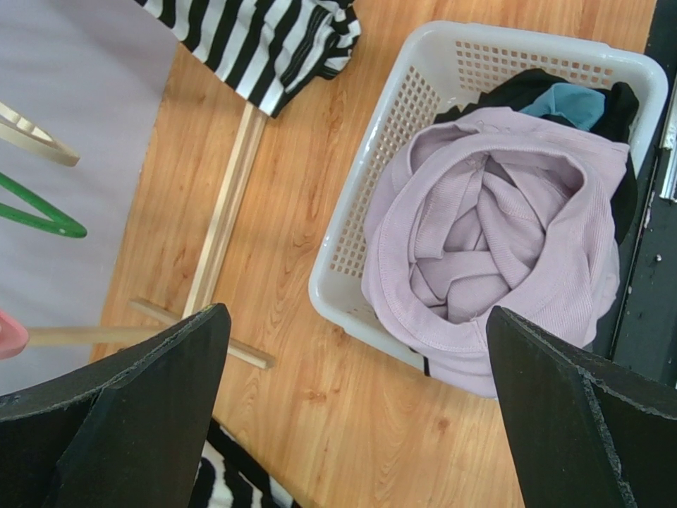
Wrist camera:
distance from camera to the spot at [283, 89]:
65 cm
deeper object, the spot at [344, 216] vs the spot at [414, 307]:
the spot at [344, 216]
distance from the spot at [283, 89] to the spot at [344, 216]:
24 cm
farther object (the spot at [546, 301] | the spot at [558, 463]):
the spot at [546, 301]
